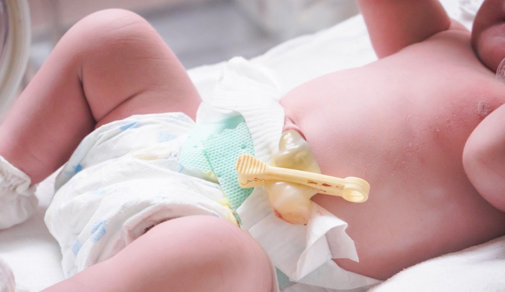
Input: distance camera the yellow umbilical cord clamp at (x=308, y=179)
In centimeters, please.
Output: 31.5 centimeters
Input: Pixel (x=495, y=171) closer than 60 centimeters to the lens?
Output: yep
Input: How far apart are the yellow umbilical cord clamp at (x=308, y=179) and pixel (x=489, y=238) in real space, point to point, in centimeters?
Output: 8.6 centimeters
